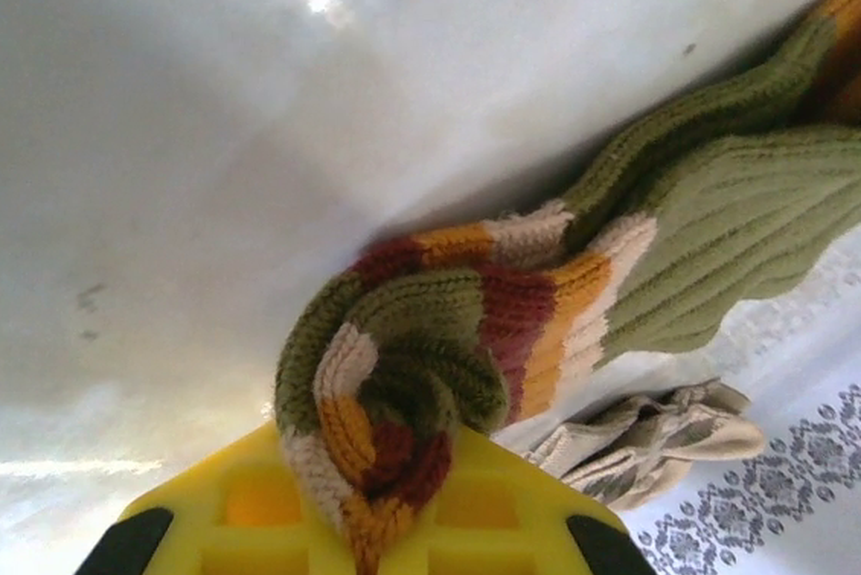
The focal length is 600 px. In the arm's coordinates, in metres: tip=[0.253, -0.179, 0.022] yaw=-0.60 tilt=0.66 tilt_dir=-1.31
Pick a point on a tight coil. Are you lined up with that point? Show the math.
Tight coil: at (396, 385)
Where the gripper would land, going straight down: (334, 388)
Error right in the image: about 0.003 m
Error up in the image: about 0.022 m
Image right, in the arm's axes = (cos(yaw), sin(yaw)) = (cos(-0.60), sin(-0.60)) = (0.825, -0.565)
Image up, in the arm's axes = (-sin(yaw), cos(yaw)) = (0.565, 0.825)
Move = error right * image right + error up * image up = 0.003 * (0.825, -0.565) + 0.022 * (0.565, 0.825) = (0.015, 0.016) m
Target = tip + move = (0.253, -0.179) + (0.015, 0.016) = (0.268, -0.163) m
Length of the move = sqrt(0.015^2 + 0.016^2) = 0.022 m
Lined up (within 0.02 m)? 0.022 >= 0.02, so no
